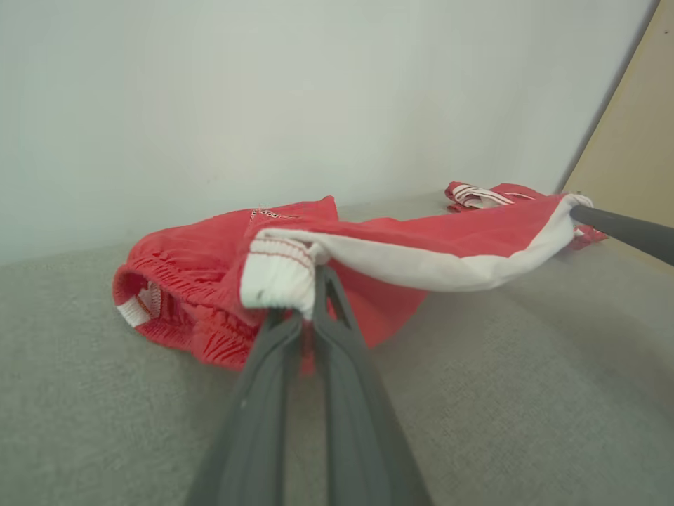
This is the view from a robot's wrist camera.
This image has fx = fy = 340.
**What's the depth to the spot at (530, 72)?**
79.7 centimeters.

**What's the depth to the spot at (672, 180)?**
99.6 centimeters.

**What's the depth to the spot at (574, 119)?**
103.0 centimeters.

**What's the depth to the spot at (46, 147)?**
33.0 centimeters.

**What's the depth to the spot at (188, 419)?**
16.4 centimeters.

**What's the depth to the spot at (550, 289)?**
38.0 centimeters.

